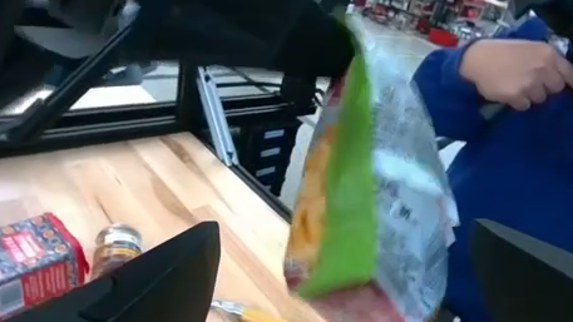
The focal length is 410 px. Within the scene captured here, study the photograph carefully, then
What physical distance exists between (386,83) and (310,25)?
2.9 centimetres

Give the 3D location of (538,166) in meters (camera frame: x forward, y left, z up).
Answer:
(0.592, -0.382, -0.008)

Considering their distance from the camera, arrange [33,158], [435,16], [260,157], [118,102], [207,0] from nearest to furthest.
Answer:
[207,0] → [33,158] → [118,102] → [260,157] → [435,16]

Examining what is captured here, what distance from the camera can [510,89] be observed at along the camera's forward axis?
19.47 inches

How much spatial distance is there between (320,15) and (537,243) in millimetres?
84

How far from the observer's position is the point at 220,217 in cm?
48.8

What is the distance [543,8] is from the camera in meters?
0.38

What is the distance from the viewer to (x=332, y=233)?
95 mm

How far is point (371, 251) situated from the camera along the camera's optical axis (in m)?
0.09

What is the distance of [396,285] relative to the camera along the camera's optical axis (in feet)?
0.31

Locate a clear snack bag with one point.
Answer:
(370, 201)

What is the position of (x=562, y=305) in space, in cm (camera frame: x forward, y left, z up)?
(6.9, -5.0, -2.6)

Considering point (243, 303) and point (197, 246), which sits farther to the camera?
point (243, 303)

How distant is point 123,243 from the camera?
36.5 centimetres

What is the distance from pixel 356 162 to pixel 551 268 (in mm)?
47

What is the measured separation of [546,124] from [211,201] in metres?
0.49

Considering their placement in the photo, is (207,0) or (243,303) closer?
(207,0)

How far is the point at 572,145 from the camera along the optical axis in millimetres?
555
